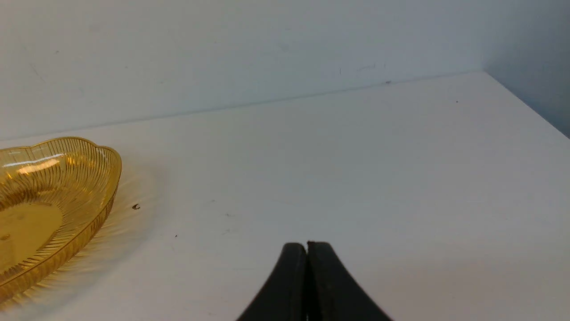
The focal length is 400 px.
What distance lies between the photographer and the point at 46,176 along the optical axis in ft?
1.466

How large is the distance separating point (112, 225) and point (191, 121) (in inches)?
8.11

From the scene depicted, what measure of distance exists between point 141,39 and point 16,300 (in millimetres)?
336

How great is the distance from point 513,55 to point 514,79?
40 mm

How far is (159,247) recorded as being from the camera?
356 mm

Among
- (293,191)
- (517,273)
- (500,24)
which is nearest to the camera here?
(517,273)

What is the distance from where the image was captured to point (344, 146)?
459mm

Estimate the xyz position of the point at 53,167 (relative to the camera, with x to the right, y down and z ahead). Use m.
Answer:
(-0.266, 0.000, 0.451)

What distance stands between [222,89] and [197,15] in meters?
0.105

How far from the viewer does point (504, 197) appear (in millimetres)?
362

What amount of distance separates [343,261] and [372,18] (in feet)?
1.141

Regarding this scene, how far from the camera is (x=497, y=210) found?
350 mm

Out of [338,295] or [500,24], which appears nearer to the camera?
[338,295]

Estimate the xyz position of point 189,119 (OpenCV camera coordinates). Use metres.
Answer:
(-0.143, -0.067, 0.558)

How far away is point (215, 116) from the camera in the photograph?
0.558m

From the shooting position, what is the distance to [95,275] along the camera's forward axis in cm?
33.6

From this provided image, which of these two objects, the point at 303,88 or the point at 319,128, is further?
the point at 303,88

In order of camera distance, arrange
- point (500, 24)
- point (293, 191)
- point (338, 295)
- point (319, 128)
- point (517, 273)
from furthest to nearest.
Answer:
point (500, 24) > point (319, 128) > point (293, 191) > point (517, 273) > point (338, 295)

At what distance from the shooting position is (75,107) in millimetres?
570

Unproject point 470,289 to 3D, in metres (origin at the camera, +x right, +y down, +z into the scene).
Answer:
(0.125, 0.086, 0.288)

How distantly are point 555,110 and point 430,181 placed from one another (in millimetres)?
394

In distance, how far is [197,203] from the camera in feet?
1.313

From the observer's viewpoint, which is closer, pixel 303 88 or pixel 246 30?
pixel 246 30
